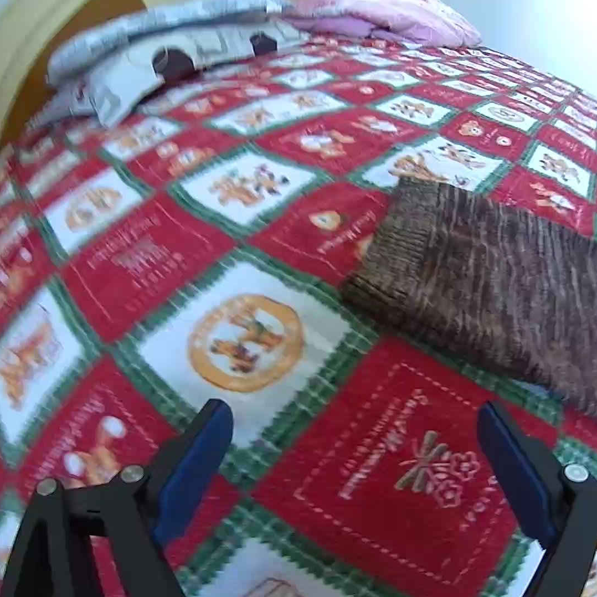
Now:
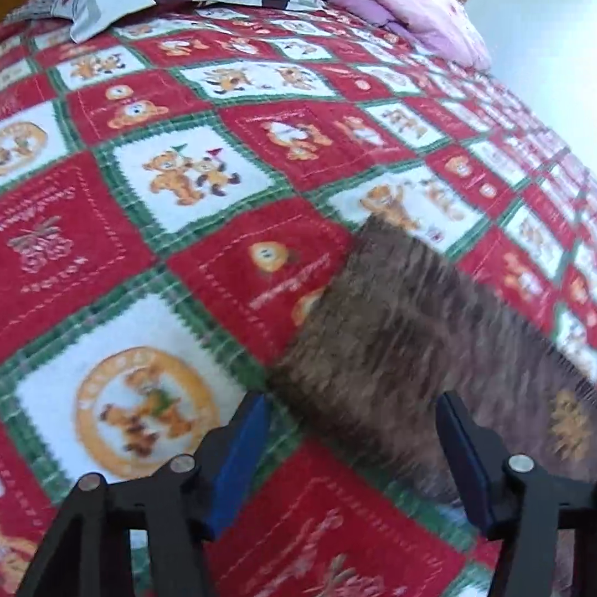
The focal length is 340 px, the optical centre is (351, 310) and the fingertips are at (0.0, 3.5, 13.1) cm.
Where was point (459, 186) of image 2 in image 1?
[475, 144]
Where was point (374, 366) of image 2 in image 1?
[428, 275]
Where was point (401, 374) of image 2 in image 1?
[453, 278]
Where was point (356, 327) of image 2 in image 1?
[405, 250]
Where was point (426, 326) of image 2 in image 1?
[465, 240]
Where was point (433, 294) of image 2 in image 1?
[468, 220]
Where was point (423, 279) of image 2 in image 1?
[455, 210]
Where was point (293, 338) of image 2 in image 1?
[356, 267]
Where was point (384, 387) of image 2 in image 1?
[440, 289]
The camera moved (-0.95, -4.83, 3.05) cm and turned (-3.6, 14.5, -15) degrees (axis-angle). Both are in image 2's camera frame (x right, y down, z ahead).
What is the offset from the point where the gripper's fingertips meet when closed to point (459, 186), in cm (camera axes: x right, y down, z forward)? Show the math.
Same point in image 1: (475, 144)
Lens distortion: too large to triangulate
Depth by eye: about 29.6 cm
Right of the camera: about 10.2 cm
Down from the camera: about -11.7 cm
Offset = (right, down, depth) - fingertips = (10.2, -11.7, 29.6) - (0.0, 3.5, 13.1) = (10.2, -15.2, 16.5) cm
If I closed now, would that point be between the fingertips? no
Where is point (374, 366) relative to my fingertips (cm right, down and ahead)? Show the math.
Same point in image 1: (428, 275)
Lens distortion: small
With the camera's turn undone = (428, 275) rotated by (3.6, -14.5, 15) degrees = (351, 264)
Disparity in y = 264 - 366 = -102 px
Pixels from centre = 264 - 310 = -46 px
Depth = (focal length * move down - pixels from centre * move ahead) / disparity = (340 * (-4.83) - (-46) * 3.05) / (-102) = (-1642.2 - (-140.3)) / (-102) = -1501.9 / (-102) = 14.7 cm
Right of the camera = (x - centre x) * depth / focal length = (374 - 351) * 14.7 / 340 = 1.0 cm
Down from the camera = (y - centre y) * depth / focal length = (366 - 310) * 14.7 / 340 = 2.4 cm
Offset = (right, down, depth) - fingertips = (1.0, 2.4, 14.7) - (0.0, 3.5, 13.1) = (1.0, -1.1, 1.6) cm
If I closed now, would that point be between the fingertips? no
